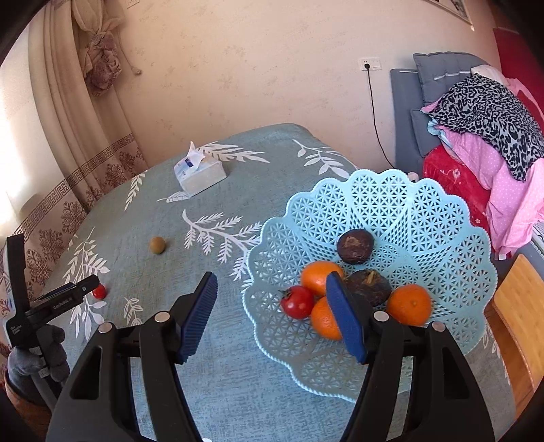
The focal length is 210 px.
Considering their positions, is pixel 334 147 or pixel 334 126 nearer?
pixel 334 126

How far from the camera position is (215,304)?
211 millimetres

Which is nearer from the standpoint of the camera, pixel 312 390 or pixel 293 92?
pixel 312 390

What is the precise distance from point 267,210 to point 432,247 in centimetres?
22.7

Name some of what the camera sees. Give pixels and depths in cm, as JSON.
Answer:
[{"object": "light-blue lattice basket", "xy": [425, 210], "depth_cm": 17.1}]

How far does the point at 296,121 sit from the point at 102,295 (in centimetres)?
122.5

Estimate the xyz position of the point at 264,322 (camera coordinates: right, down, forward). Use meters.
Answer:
(-0.004, 0.075, 0.146)

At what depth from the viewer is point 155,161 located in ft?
3.659

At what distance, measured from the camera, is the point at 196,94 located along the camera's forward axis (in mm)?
948

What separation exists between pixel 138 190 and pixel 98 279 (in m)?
0.373

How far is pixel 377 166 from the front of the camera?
140.1cm

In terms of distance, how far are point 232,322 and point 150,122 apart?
1.231m

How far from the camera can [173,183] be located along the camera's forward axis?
1.600 feet

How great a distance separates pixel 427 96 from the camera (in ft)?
2.920

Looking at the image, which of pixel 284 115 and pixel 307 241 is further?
pixel 284 115

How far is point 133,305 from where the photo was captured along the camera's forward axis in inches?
9.11

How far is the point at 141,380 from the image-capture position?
144 mm

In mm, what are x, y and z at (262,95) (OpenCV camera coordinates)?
(-36, -715, 1016)
